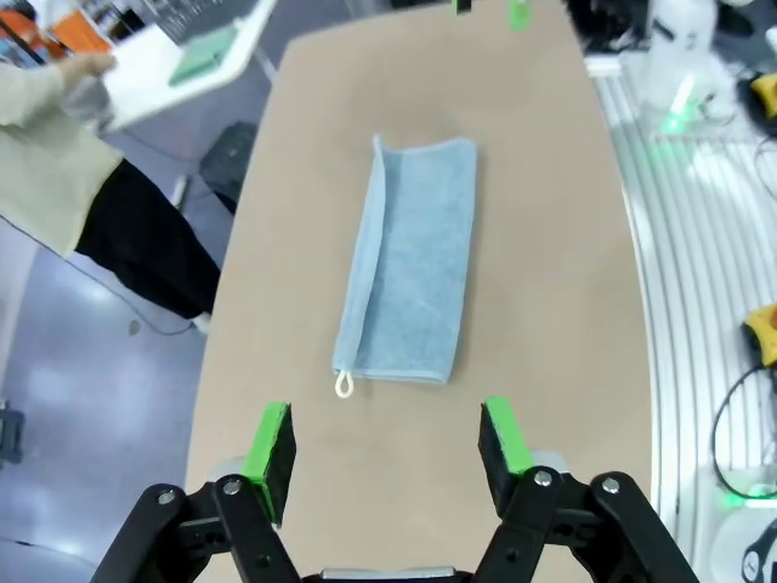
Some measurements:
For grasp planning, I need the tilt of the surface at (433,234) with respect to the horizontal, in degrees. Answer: 1°
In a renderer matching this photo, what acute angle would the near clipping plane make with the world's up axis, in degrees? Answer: 62°
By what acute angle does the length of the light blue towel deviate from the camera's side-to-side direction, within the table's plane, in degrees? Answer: 80°
